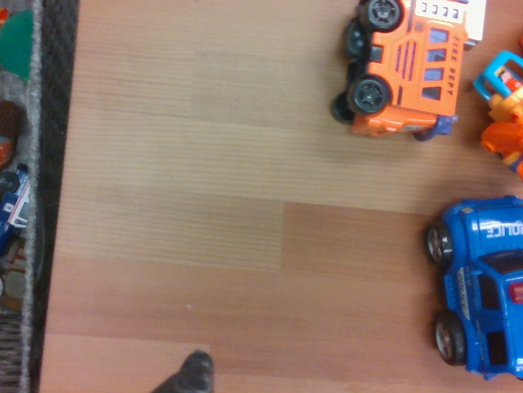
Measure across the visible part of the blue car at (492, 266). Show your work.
Real span ≈ 9.2 cm
Endpoints: (486, 200), (503, 372)
Span in the image = √((503 − 486)² + (372 − 200)²) = 173 px
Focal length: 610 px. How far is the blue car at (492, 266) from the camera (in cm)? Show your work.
Depth = focal length × real span / span in the image = 610 × 9.2 / 173 = 32.4 cm
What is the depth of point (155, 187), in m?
0.35
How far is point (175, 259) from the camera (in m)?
0.35
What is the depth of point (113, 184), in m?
0.35
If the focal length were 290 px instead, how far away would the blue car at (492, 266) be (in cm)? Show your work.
Depth = focal length × real span / span in the image = 290 × 9.2 / 173 = 15.4 cm
